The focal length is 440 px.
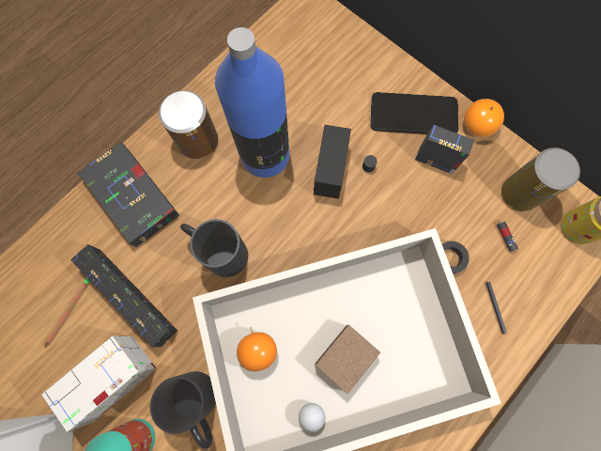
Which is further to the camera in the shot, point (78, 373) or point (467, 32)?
point (467, 32)

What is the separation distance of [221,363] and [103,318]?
21.3 cm

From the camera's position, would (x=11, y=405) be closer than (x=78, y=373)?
No

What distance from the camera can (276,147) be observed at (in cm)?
67.2

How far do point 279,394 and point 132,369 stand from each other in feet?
0.72

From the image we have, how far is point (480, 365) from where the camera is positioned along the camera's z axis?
2.026 feet

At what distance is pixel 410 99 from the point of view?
797mm

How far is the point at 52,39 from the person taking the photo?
1.73 m

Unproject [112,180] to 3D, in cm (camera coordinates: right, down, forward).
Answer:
(-31.6, -7.5, 73.5)

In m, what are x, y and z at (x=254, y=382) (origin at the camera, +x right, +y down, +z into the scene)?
(-0.071, 0.245, 0.682)

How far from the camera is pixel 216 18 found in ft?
5.73

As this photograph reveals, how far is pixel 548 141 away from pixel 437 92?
209 millimetres

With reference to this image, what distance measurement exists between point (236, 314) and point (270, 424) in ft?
0.57

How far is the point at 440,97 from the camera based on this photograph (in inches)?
31.40

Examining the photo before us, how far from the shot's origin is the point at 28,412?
26.61 inches

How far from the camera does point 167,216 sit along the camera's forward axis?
72.5 cm

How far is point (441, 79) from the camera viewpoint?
81.6cm

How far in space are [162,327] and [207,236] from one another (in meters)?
0.15

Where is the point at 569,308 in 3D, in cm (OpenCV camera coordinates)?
(43.7, 13.5, 71.0)

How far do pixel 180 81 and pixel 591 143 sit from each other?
4.638 ft
